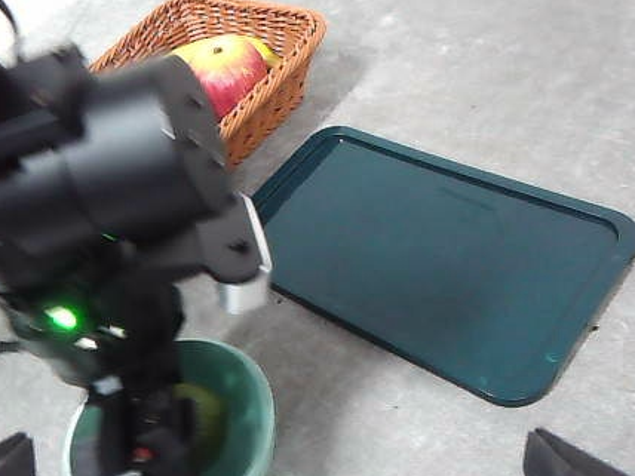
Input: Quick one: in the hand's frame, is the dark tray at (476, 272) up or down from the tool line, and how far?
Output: 7.8 cm down.
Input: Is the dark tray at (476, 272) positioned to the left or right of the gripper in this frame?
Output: Right.
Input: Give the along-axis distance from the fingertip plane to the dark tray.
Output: Approximately 31.8 cm.
